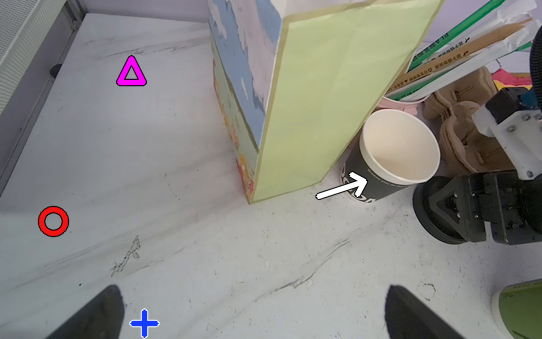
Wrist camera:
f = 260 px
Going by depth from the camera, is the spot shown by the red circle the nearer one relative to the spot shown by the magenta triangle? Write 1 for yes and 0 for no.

1

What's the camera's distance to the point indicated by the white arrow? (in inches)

13.0 inches

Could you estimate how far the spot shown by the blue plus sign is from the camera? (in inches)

11.6 inches

